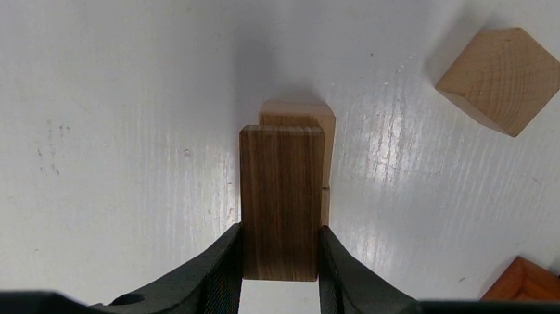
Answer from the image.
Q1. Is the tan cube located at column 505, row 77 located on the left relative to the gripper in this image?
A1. Nope

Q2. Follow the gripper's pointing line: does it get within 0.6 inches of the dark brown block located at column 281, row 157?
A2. Nope

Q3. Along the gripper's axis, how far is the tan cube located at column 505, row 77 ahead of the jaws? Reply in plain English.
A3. I'd say 1.5 inches.

